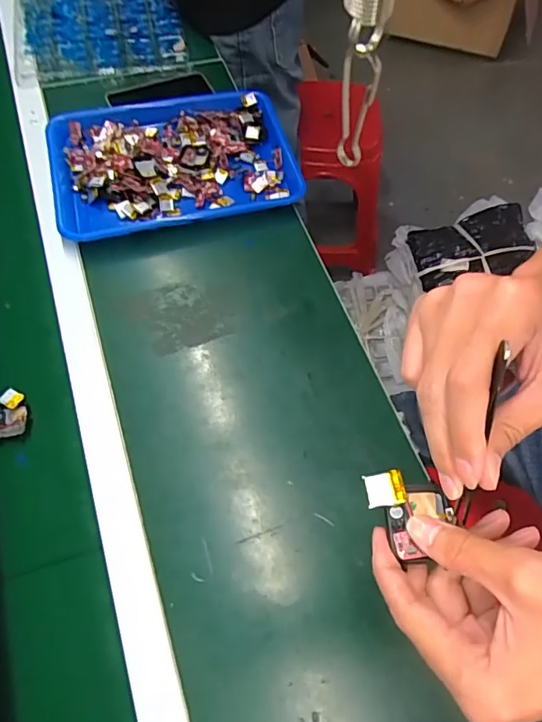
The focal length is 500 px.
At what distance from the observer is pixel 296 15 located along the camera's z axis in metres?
0.925

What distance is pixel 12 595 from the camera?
48.4cm

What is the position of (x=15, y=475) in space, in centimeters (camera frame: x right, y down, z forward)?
(-26.6, 12.3, 54.5)

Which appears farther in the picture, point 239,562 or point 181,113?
point 181,113

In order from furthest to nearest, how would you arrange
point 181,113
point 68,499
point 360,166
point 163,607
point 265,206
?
1. point 360,166
2. point 181,113
3. point 265,206
4. point 68,499
5. point 163,607

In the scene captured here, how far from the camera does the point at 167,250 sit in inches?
27.63

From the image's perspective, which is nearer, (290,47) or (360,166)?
(290,47)

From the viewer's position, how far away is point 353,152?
3.965 ft

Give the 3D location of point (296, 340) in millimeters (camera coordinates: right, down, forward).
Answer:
(33, -23, 622)

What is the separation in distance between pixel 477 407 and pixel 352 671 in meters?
0.346

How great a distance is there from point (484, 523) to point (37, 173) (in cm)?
75.7

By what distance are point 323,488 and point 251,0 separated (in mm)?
784

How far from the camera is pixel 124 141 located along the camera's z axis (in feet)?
2.477

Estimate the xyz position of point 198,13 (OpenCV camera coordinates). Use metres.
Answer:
(-0.118, -0.584, 0.904)

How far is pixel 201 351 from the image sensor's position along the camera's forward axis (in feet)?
2.003

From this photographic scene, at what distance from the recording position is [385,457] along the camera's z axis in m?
0.527

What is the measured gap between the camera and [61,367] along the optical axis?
62.5cm

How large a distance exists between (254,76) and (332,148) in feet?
1.063

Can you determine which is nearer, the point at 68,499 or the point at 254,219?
the point at 68,499

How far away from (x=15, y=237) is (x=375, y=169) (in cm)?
83.4

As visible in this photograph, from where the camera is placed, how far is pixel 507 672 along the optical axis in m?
0.195

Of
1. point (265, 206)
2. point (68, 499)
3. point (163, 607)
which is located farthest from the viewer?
point (265, 206)

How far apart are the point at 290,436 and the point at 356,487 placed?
9.2cm
